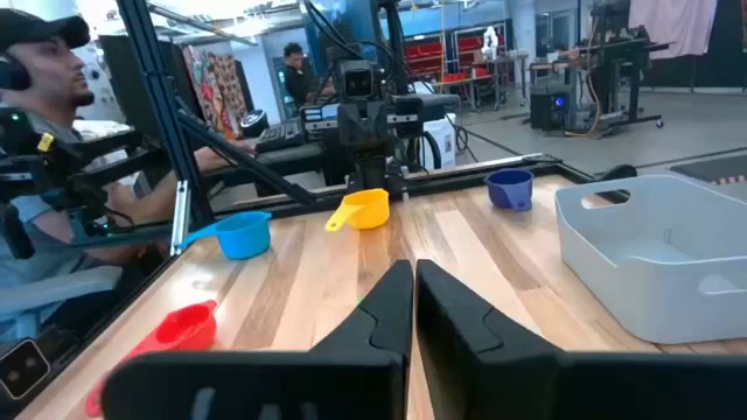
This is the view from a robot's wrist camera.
1. Find the true width of the yellow cup located at [364, 208].
(A) 0.162 m
(B) 0.051 m
(C) 0.091 m
(D) 0.028 m
C
2. From the camera's point of view, which is nearer: the basket located at [655, 249] or the light blue cup located at [242, 231]?
(A) the basket
(B) the light blue cup
A
3. What's the distance between the yellow cup located at [364, 208] and the basket located at [655, 249]?
(A) 0.960 m
(B) 0.396 m
(C) 0.617 m
(D) 0.255 m
B
4. Camera distance of the yellow cup located at [364, 208]?
(A) 0.623 m
(B) 0.329 m
A
